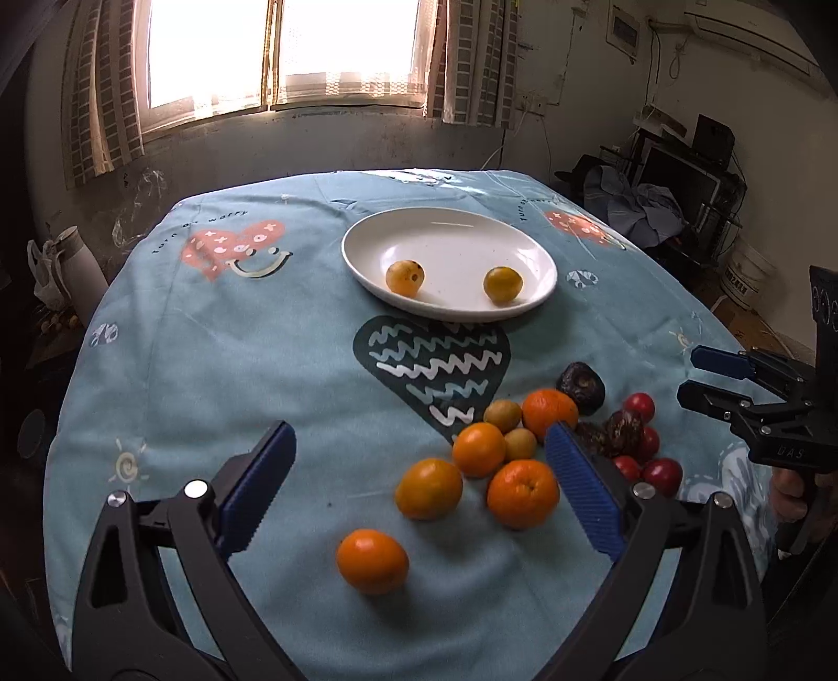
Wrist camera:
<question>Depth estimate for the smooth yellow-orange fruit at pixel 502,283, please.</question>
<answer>31.6 cm</answer>
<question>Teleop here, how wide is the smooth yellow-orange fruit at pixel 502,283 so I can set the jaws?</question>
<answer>3.9 cm</answer>
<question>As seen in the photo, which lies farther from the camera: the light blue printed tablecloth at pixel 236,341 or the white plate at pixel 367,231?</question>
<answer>the white plate</answer>
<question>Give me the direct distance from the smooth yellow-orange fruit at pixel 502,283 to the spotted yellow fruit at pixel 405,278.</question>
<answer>9.7 cm</answer>
